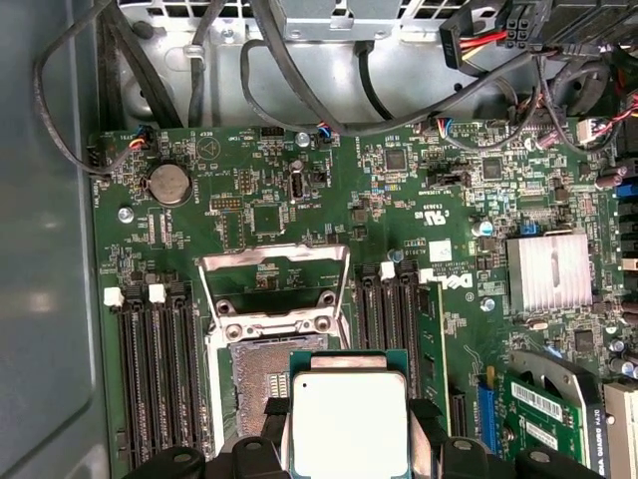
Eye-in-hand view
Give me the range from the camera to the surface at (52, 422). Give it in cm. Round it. 16 centimeters
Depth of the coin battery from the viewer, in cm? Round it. 20 centimeters
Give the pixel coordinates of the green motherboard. (299, 201)
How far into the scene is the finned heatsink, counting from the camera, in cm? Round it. 22 centimeters
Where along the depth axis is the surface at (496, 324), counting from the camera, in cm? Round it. 23 centimeters
